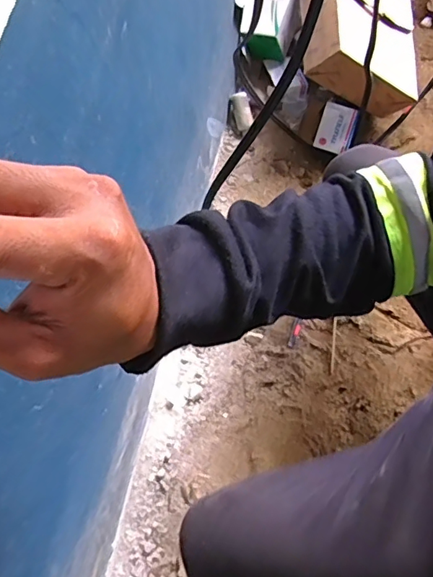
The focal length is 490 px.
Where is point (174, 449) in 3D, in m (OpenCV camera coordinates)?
(-0.067, 0.266, 0.903)

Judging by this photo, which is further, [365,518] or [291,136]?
[291,136]

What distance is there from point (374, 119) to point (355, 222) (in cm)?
79.1

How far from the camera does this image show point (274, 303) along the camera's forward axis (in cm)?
29.8

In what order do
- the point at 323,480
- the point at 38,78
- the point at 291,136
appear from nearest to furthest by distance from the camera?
the point at 38,78, the point at 323,480, the point at 291,136

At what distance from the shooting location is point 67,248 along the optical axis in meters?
0.184

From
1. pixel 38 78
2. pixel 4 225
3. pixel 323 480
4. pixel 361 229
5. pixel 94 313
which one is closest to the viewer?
pixel 4 225

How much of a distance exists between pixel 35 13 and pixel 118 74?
0.153 meters

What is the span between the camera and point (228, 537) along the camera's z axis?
2.081 ft

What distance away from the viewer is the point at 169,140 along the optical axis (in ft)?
2.308

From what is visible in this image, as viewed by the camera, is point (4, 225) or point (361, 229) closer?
point (4, 225)

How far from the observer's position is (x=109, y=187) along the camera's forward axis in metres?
0.209

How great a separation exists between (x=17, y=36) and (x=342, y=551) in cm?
56.3

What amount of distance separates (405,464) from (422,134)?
28.15 inches

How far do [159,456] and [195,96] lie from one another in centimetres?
60.5

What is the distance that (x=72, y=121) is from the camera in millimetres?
416

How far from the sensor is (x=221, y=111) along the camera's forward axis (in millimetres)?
972

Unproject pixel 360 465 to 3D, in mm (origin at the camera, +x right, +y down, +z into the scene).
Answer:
(166, 198, 589)

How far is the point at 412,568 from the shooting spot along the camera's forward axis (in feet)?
1.719

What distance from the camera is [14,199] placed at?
192 millimetres

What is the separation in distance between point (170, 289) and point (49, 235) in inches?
3.07

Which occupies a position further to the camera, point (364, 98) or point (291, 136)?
point (291, 136)

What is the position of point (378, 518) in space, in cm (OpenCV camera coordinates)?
(17.3, 23.8, 54.7)
